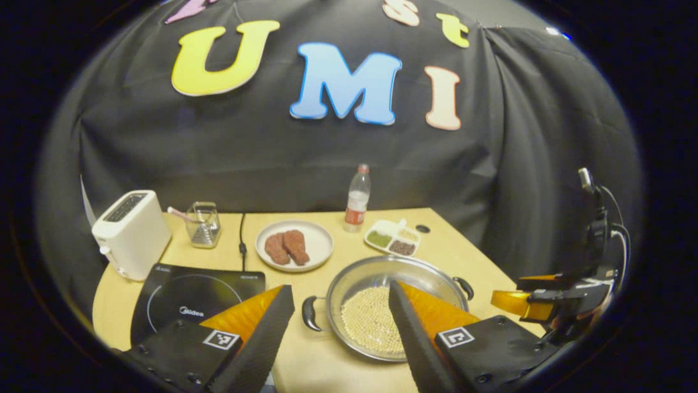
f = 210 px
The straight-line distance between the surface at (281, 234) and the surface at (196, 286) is 0.271 metres.
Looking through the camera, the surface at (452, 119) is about 0.661 metres away.
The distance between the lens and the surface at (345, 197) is 0.683 metres.
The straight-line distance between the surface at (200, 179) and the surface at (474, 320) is 0.695 metres.
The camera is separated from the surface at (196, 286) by 0.263 metres.
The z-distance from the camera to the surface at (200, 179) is 0.508 metres.
